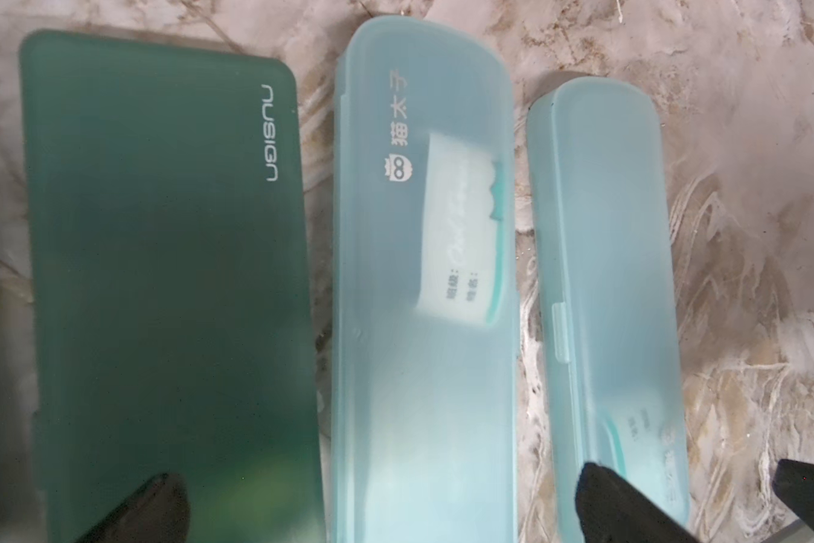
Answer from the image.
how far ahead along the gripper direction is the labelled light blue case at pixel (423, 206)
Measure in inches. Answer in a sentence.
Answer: To be level with the labelled light blue case at pixel (423, 206), the gripper must still advance 3.1 inches.
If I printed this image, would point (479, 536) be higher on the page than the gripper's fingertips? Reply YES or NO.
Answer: NO.
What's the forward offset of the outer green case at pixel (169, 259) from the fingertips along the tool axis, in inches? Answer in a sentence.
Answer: Along the gripper's pointing direction, the outer green case at pixel (169, 259) lies ahead of the fingertips by 1.4 inches.
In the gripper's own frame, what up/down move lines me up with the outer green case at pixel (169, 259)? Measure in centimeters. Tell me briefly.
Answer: Shift 3.9 centimeters up.
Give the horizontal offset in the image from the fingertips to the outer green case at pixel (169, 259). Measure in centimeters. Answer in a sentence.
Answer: The side-to-side move that centers the gripper on the outer green case at pixel (169, 259) is 5.7 centimeters to the left.
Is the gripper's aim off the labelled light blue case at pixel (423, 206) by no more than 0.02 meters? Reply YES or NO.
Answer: NO.
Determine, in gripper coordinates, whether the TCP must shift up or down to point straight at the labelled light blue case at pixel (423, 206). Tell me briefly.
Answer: Move up.
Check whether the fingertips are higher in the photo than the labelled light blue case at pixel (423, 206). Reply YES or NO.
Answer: NO.
